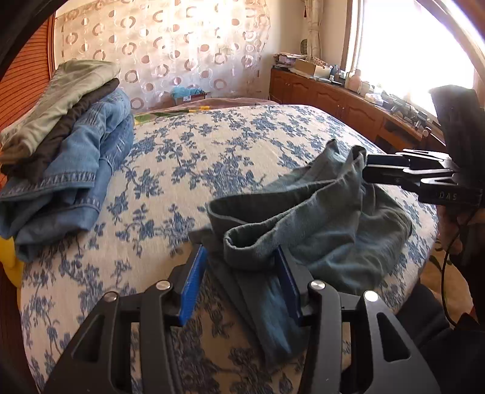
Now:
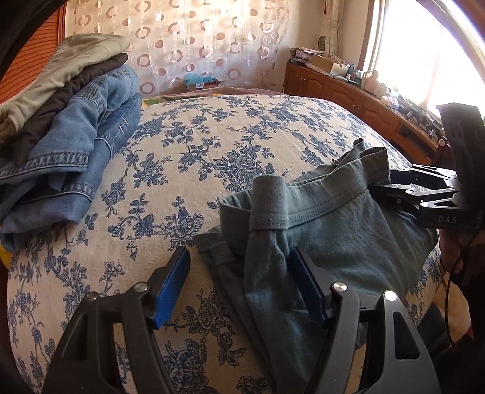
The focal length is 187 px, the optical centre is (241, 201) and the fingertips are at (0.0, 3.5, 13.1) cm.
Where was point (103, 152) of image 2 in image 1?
[106, 170]
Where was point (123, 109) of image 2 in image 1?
[119, 130]
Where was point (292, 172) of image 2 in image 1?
[270, 176]
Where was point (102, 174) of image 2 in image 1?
[106, 189]
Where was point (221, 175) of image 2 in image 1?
[208, 183]
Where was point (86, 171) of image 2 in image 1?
[93, 187]
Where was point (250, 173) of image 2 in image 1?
[232, 180]
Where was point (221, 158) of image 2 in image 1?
[207, 170]
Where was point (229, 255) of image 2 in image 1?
[216, 247]
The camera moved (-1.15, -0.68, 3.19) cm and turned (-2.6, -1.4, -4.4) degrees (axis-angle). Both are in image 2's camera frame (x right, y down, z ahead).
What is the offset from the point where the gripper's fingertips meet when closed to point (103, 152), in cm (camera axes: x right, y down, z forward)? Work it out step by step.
In image 1: (106, 170)
Lens distortion: large, but it has little effect on this depth
Without the rotation = (106, 170) rotated by (2.6, 1.4, 4.4) degrees = (115, 152)
Disparity in x = 115 - 103 = 12 px
Pixels from centre = 115 - 241 = -126 px
Depth = (focal length * move right - pixels from centre * move ahead) / disparity = (187 * (-1.15) - (-126) * 3.19) / 12 = (-215.05 - (-401.94)) / 12 = 186.89 / 12 = 15.6 cm
Right of the camera: about -14.8 cm
Down from the camera: about -5.2 cm
From the fingertips = (right, down, depth) - fingertips = (-14.8, -5.2, 15.6) - (0.0, 3.5, 13.1) = (-14.8, -8.7, 2.5) cm
Would the fingertips close on that exact spot? no
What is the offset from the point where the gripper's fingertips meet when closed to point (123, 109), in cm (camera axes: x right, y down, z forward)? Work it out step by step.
In image 1: (119, 130)
Lens distortion: too large to triangulate
Depth: about 20.7 cm
Right of the camera: about -17.1 cm
Down from the camera: about -13.3 cm
From the fingertips = (right, down, depth) - fingertips = (-17.1, -13.3, 20.7) - (0.0, 3.5, 13.1) = (-17.1, -16.8, 7.6) cm
Would the fingertips close on that exact spot? no
